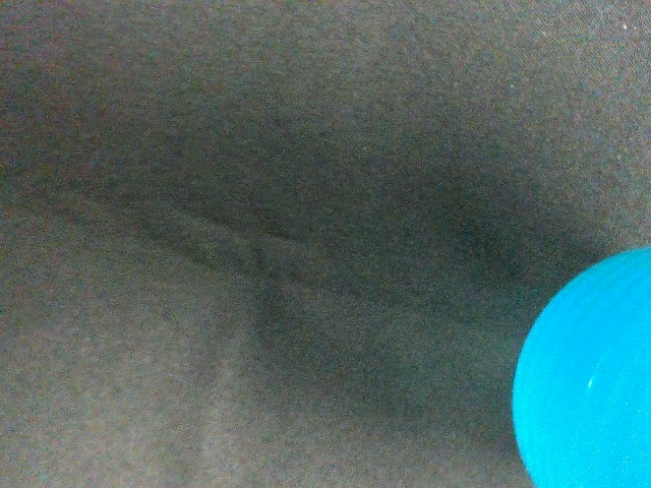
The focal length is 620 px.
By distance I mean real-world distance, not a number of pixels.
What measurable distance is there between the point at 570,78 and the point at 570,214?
0.105 feet

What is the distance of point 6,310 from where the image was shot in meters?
0.151

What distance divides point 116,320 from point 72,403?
0.022 m

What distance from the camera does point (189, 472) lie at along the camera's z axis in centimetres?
15.0

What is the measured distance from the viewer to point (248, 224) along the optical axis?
0.150 m

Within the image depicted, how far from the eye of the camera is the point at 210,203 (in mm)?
150

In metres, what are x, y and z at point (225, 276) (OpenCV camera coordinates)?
(-0.025, 0.008, 0.150)

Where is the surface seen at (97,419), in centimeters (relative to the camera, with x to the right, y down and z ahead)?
(-5.5, 4.2, 15.1)

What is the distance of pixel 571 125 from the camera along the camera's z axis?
148mm

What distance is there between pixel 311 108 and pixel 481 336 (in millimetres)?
68

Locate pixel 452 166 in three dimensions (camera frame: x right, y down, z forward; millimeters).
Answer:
(30, -19, 149)

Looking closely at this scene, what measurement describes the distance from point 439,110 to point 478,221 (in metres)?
0.028

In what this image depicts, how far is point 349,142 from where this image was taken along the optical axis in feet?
0.490

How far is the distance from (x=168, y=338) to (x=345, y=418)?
4.7 centimetres

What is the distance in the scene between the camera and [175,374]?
15.0cm

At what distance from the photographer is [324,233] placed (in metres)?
0.149

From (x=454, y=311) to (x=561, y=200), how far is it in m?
0.037

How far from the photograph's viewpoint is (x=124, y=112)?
15.0 cm
